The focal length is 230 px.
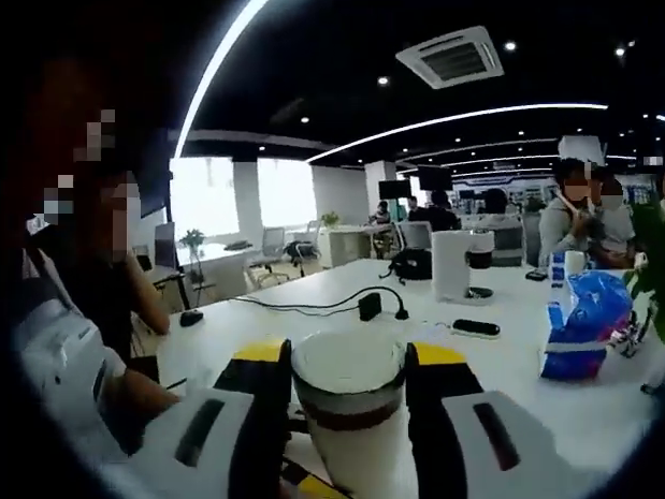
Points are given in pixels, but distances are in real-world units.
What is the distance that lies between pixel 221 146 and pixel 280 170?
1.682 metres

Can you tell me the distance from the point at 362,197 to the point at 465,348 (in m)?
6.371

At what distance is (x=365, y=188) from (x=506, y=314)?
21.042 ft

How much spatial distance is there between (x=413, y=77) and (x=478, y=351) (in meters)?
3.456

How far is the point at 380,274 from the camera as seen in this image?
3.362 feet

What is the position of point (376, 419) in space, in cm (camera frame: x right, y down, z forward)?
(1.9, 7.9, 8.2)

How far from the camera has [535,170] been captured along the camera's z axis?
4.129 m

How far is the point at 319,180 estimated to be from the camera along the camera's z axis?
19.418 feet

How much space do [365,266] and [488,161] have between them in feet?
20.439

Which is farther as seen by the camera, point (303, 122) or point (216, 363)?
point (303, 122)

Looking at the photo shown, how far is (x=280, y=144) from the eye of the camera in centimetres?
479.9

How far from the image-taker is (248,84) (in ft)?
7.868

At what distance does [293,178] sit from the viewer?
563.3cm

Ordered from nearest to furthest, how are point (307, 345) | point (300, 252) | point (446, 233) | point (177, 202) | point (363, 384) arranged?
point (363, 384) < point (307, 345) < point (446, 233) < point (300, 252) < point (177, 202)

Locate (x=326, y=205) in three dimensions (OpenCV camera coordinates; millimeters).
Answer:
(-176, -1175, 5975)

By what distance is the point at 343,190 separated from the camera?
621.1 cm

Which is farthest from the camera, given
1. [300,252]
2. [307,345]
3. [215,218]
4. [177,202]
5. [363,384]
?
[215,218]

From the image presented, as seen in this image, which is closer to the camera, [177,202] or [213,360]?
[213,360]

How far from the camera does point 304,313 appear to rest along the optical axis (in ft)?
2.209

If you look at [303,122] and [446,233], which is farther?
[303,122]

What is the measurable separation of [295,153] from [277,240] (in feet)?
9.412

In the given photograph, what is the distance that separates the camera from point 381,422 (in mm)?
84

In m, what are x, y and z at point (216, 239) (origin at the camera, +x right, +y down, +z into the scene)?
(-2.423, -0.185, 4.284)
